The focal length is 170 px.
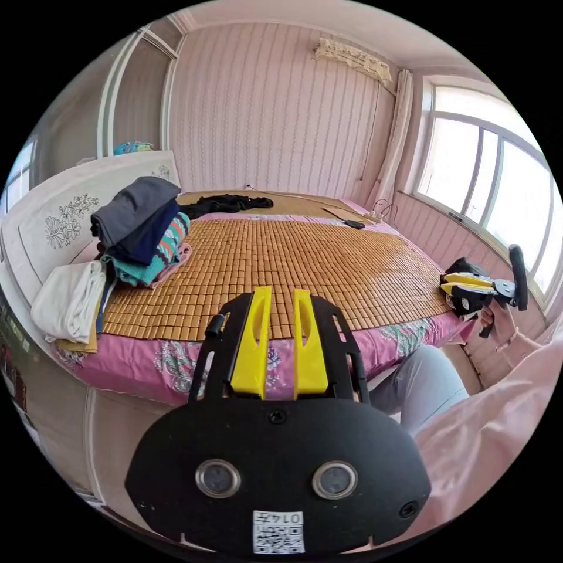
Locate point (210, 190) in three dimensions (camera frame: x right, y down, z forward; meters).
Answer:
(-0.900, -1.203, 1.736)

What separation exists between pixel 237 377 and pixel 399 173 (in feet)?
8.982

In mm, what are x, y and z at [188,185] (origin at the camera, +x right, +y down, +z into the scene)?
(-1180, -1286, 1636)

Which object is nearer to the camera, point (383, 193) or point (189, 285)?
point (189, 285)

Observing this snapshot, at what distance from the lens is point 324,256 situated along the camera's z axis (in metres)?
0.774

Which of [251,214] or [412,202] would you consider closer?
[251,214]

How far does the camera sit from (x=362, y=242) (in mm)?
980

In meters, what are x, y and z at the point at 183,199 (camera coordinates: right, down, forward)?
(-1.023, -0.910, 1.388)

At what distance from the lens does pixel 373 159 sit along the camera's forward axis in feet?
5.653

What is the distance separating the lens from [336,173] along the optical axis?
1850 millimetres

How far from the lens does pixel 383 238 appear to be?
111.7 cm

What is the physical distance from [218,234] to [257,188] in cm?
141.7

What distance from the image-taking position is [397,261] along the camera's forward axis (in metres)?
0.861

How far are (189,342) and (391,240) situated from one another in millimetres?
1450

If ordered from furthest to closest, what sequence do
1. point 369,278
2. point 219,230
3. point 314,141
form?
point 314,141, point 219,230, point 369,278

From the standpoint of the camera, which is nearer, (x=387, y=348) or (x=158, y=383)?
(x=158, y=383)

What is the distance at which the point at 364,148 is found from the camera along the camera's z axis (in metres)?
1.612

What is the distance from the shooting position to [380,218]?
4.768 ft

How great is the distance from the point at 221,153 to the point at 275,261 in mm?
1790

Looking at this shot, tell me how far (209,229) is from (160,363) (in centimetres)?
78.2

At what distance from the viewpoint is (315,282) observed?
0.617 metres

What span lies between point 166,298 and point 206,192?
70.25 inches

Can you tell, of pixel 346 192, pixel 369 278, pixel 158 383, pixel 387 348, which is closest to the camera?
pixel 158 383
